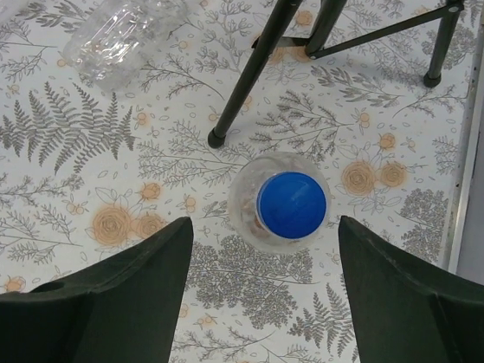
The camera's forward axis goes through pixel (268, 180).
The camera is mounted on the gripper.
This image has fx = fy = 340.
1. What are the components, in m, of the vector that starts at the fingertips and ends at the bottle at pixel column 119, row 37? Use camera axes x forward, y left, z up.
(0.228, 0.166, 0.179)
